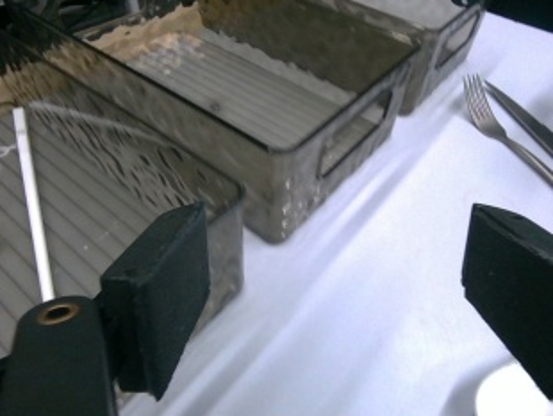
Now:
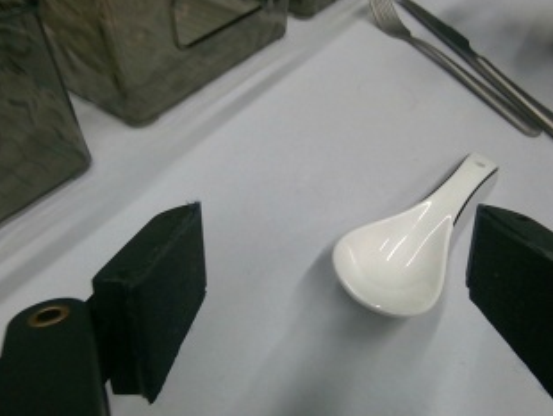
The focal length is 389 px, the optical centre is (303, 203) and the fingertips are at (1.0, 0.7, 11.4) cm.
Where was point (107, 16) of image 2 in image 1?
[276, 174]
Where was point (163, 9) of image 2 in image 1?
[315, 156]
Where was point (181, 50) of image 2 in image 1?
[319, 181]
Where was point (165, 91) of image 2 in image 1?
[298, 212]
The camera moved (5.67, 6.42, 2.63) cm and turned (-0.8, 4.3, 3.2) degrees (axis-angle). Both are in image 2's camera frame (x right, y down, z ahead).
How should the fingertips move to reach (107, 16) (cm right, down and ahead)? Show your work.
Match in image 1: (276, 174)
Lens distortion: small
With the camera's turn undone = (276, 174) rotated by (0.8, -4.3, -3.2) degrees = (245, 171)
Shift in y = 171 − 16 = 155 px
Pixels from centre = 171 − 203 = -32 px
Depth = (focal length × move down − pixels from centre × move ahead) ÷ shift = (389 × 6.42 − (-32) × 2.63) ÷ 155 = (2497.38 − (-84.16)) ÷ 155 = 2581.54 ÷ 155 = 16.7 cm
Right of the camera = (x − centre x) × depth ÷ focal length = (107 − 303) × 16.7 ÷ 389 = -8.4 cm
Down from the camera = (y − centre y) × depth ÷ focal length = (16 − 203) × 16.7 ÷ 389 = -8.0 cm
From the fingertips = (right, down, depth) − fingertips = (-8.4, -8.0, 16.7) − (1.0, 0.7, 11.4) = (-9.4, -8.7, 5.3) cm
Between the fingers? no
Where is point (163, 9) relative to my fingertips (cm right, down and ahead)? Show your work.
Match in image 1: (315, 156)
Lens distortion: small
With the camera's turn undone = (315, 156) rotated by (0.8, -4.3, -3.2) degrees = (283, 151)
Shift in y = 151 − 9 = 142 px
Pixels from centre = 151 − 203 = -52 px
Depth = (focal length × move down − pixels from centre × move ahead) ÷ shift = (389 × 6.42 − (-52) × 2.63) ÷ 142 = (2497.38 − (-136.76)) ÷ 142 = 2634.14 ÷ 142 = 18.6 cm
Right of the camera ≈ -6.8 cm
Down from the camera ≈ -9.4 cm
From the fingertips = (right, down, depth) − fingertips = (-6.8, -9.4, 18.6) − (1.0, 0.7, 11.4) = (-7.8, -10.1, 7.2) cm
Between the fingers? no
